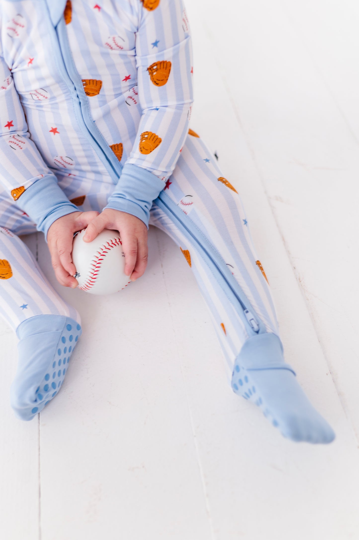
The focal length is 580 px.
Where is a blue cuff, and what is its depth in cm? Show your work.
Position in the image: (135, 192)
Opposite edges: (127, 213), (145, 169)
Size in pixels = √((145 - 127)² + (213 - 169)²) = 48 px
Physical size ≈ 5.3 cm
Distance = focal length · physical size / size in pixels = 580 · 5.3 / 48 = 64.0 cm
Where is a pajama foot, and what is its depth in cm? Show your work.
Position in the image: (278, 391)
Opposite edges: (243, 345), (318, 443)
Size in pixels = √((318 - 243)² + (443 - 345)²) = 123 px
Physical size ≈ 11.5 cm
Distance = focal length · physical size / size in pixels = 580 · 11.5 / 123 = 54.2 cm
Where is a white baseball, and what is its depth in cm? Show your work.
Position in the image: (100, 263)
Opposite edges: (85, 229), (108, 293)
Size in pixels = √((108 - 85)² + (293 - 229)²) = 68 px
Physical size ≈ 7.3 cm
Distance = focal length · physical size / size in pixels = 580 · 7.3 / 68 = 62.3 cm
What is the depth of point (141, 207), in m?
0.64
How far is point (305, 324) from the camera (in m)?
0.65
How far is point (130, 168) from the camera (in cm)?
63.8
